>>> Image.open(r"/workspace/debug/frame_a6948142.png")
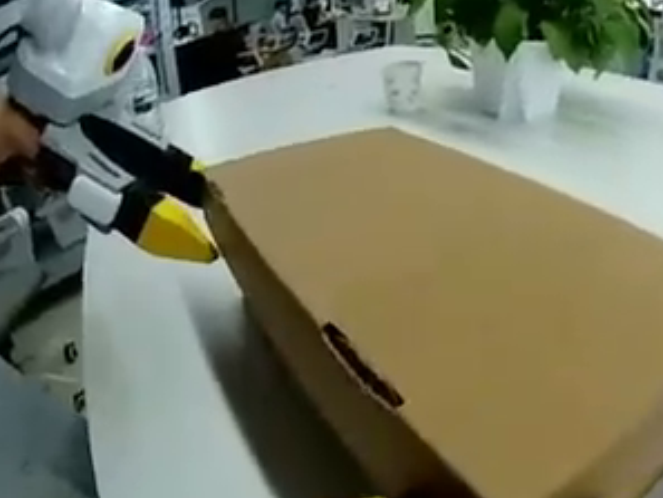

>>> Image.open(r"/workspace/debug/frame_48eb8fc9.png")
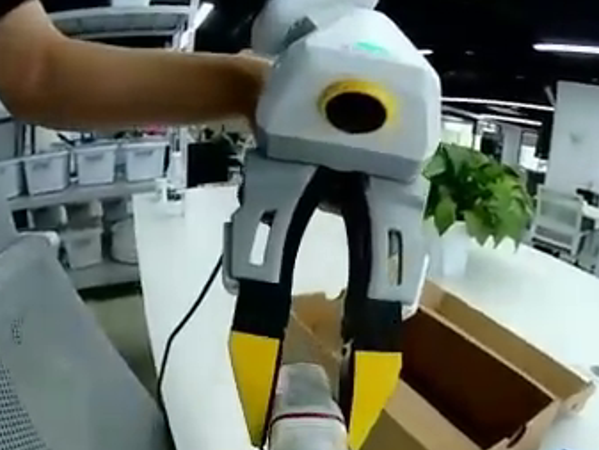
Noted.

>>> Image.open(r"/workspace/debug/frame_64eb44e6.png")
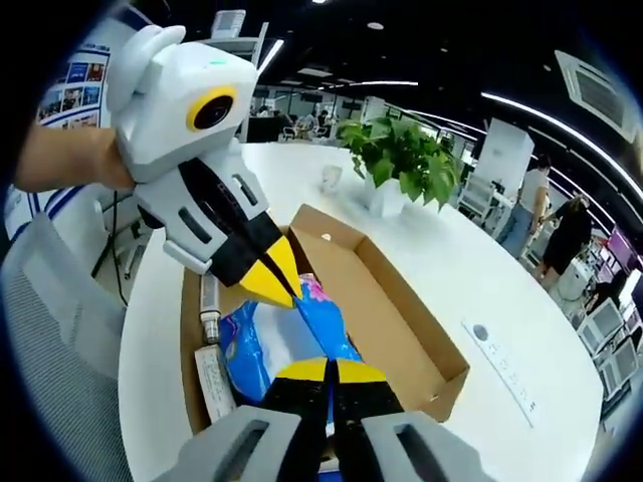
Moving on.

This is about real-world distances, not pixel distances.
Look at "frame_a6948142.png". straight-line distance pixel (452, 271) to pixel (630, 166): 455 millimetres
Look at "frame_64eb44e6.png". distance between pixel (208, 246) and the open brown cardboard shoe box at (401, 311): 291 millimetres
